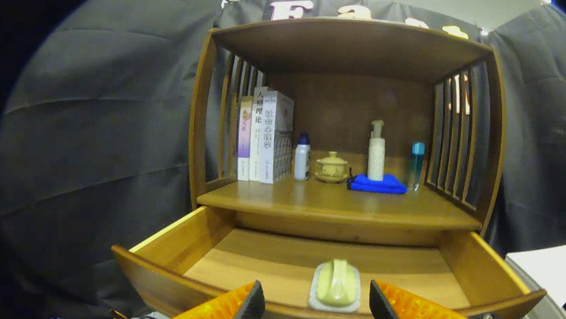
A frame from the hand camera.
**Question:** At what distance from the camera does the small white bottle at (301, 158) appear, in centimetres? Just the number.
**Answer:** 56.5

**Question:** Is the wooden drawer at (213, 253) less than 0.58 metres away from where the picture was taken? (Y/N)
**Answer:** Y

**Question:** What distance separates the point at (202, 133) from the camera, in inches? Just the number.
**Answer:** 16.0

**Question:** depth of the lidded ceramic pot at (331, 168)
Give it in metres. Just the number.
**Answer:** 0.548

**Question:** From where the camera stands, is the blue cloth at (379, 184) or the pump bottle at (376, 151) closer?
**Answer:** blue cloth

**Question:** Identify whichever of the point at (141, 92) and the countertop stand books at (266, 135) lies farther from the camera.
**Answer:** point at (141, 92)

